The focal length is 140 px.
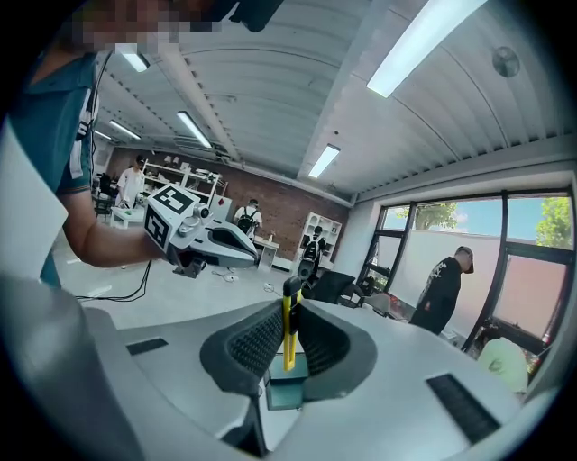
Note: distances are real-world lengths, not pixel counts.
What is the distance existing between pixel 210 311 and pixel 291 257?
10.955ft

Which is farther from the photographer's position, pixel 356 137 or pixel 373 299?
pixel 373 299

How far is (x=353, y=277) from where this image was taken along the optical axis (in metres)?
1.890

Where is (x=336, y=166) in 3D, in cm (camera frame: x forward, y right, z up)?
(314.9, 115.3, 167.4)

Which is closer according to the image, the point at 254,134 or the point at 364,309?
the point at 364,309

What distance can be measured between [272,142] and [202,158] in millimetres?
3125

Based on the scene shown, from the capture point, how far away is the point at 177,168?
3.667 m

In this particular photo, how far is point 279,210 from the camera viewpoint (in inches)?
181.20

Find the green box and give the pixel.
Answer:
(280,389)

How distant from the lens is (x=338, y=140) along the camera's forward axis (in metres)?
2.220

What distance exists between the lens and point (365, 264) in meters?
3.569

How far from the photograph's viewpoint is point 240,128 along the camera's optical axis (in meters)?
2.647

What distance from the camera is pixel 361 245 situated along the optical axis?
3.653 m

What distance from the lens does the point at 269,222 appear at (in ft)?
15.079

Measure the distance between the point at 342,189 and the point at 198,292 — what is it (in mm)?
4856

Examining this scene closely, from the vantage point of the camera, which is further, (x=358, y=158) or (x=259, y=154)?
(x=259, y=154)

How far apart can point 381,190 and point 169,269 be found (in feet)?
17.222

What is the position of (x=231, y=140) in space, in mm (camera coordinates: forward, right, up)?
(3286, -1708, 2649)
